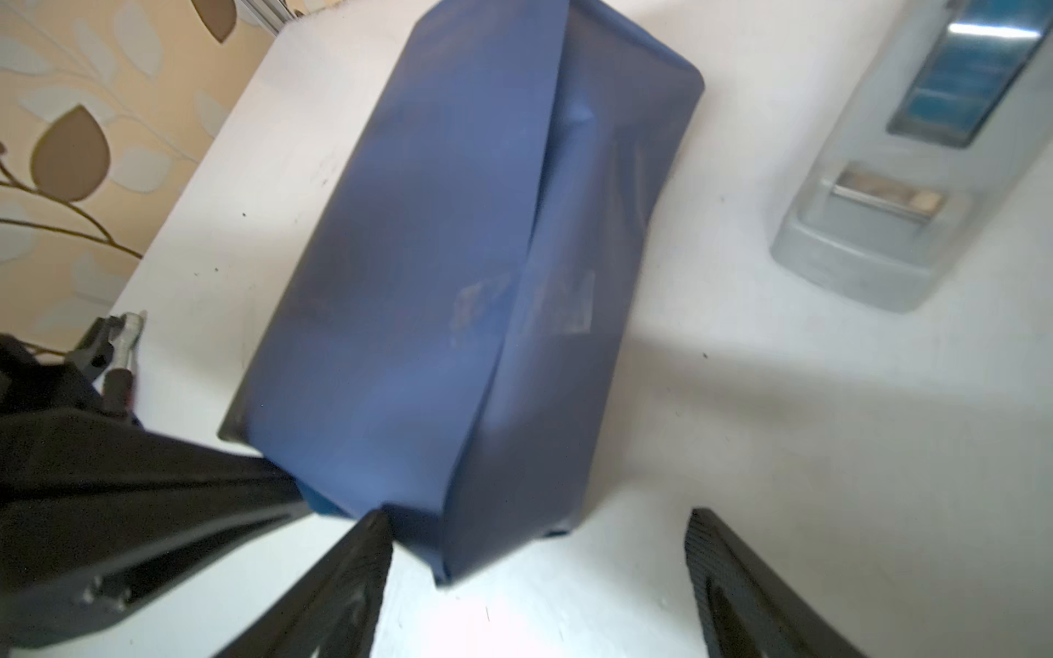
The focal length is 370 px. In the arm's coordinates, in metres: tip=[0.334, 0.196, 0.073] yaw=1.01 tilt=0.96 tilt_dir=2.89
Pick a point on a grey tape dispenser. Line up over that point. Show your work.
Grey tape dispenser: at (912, 171)
Where the gripper would land: (598, 523)
Offset right in the image ≈ 0.114 m
Offset up in the image ≈ 0.094 m
Image right, in the arm's axes = (cos(yaw), sin(yaw)) = (cos(1.01), sin(1.01)) = (0.532, 0.847)
Image up, in the arm's axes = (-sin(yaw), cos(yaw)) = (-0.847, 0.532)
Move = offset right × image right + offset up × image up = 0.114 × (0.532, 0.847) + 0.094 × (-0.847, 0.532) = (-0.019, 0.147) m
Target = tip + move = (0.334, 0.196) + (-0.019, 0.147) = (0.315, 0.343) m
Distance to move = √((-0.019)² + 0.147²) = 0.148 m
Lined up already (within 0.02 m)? 0.148 ≥ 0.02, so no
